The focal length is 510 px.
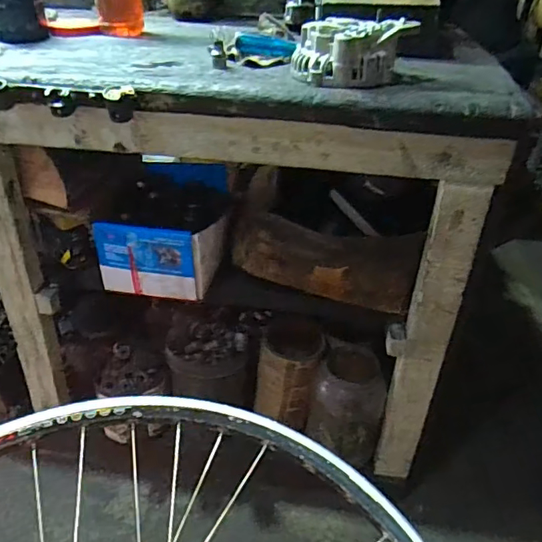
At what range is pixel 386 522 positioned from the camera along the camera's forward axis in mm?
459

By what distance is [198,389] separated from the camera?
1082 millimetres

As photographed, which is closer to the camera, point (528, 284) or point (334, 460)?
point (334, 460)

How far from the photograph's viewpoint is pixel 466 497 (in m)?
1.12

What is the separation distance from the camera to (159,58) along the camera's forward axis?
30.98 inches

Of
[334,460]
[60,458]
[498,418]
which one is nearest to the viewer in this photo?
[334,460]

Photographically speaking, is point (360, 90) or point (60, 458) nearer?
point (360, 90)

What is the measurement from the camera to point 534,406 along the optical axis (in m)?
1.24

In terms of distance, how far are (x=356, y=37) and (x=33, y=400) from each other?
36.44 inches

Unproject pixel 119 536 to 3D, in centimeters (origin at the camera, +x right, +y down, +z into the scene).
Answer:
(-30.5, 53.5, 102.1)

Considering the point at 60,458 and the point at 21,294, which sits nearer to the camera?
the point at 21,294

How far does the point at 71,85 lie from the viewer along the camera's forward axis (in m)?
0.67

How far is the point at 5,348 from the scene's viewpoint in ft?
3.56

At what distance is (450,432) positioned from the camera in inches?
45.52

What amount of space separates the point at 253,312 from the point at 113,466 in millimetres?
436

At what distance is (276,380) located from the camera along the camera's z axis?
3.382 feet

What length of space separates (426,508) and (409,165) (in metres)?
0.82

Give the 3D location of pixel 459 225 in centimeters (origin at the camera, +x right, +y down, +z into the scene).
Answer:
(27.1, -6.6, 72.7)

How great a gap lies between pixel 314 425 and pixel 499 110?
26.71 inches

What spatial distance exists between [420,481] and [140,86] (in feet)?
3.29

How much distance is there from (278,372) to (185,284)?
0.27 metres

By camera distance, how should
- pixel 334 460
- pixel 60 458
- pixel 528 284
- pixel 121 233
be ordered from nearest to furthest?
pixel 334 460
pixel 121 233
pixel 60 458
pixel 528 284

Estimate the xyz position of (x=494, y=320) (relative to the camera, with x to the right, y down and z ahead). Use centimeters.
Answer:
(57.4, 12.8, 130.1)
